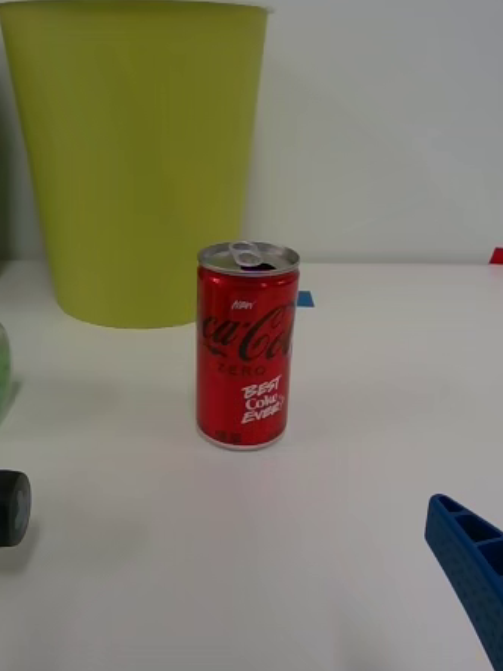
depth of the spot at pixel (106, 259) (m): 0.44
depth of the spot at pixel (34, 268) (m): 0.58
the spot at pixel (121, 402) vs the spot at pixel (78, 526) closest: spot at pixel (78, 526)
the spot at pixel (6, 311) behind the spot at pixel (273, 502) (depth) (m): 0.20
camera range to the spot at pixel (405, 380) (m): 0.41
Euclidean distance the spot at pixel (121, 402) to the spot at pixel (273, 502) (m): 0.13
